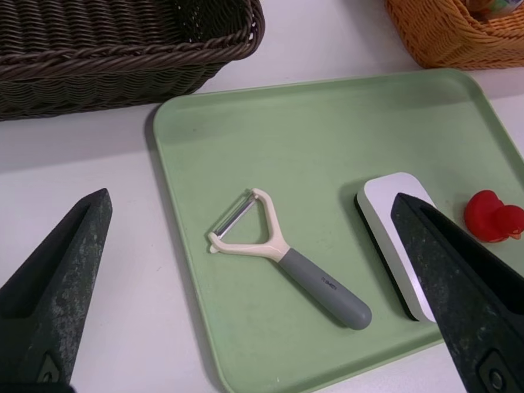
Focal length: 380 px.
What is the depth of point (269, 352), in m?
0.29
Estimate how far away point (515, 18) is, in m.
0.51
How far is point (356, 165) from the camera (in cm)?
37.1
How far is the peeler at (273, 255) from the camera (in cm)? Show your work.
Real size: about 13.3 cm
Edges: (230, 215), (352, 328)
Size in the image = sqrt((352 - 230)^2 + (328 - 215)^2) = 166 px
Depth = focal length * real size / size in the image = 380 * 13.3 / 166 = 30.4 cm
